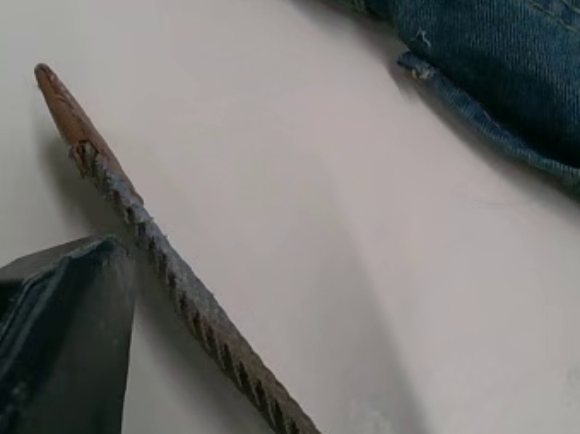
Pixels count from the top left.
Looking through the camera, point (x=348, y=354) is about 6 inches away.
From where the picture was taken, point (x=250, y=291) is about 6 inches away.
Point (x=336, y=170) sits 7 inches from the camera.
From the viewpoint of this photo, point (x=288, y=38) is 9 inches away.
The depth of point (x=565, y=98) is 8 inches.
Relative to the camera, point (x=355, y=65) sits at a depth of 8 inches.
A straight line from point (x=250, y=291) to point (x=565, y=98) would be 4 inches long.
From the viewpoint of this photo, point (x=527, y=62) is 8 inches away.
